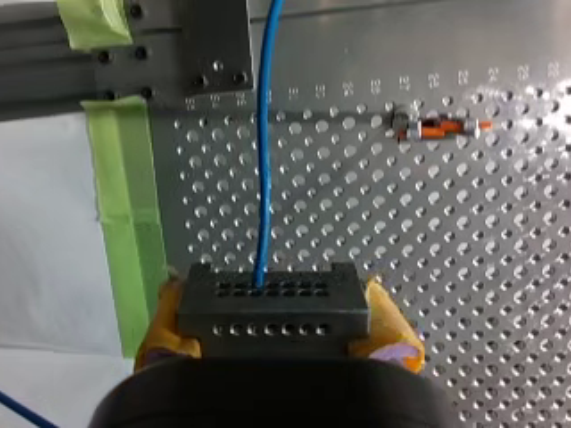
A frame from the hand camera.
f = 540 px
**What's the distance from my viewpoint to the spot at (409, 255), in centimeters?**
That's 41.6 centimeters.

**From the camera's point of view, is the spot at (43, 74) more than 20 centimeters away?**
yes

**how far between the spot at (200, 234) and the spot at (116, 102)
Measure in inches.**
Close to 4.8 inches.

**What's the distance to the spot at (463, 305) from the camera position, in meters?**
Close to 0.420 meters.

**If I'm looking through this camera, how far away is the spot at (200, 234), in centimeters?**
I'd say 43.0 centimeters.

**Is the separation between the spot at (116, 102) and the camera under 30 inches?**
yes

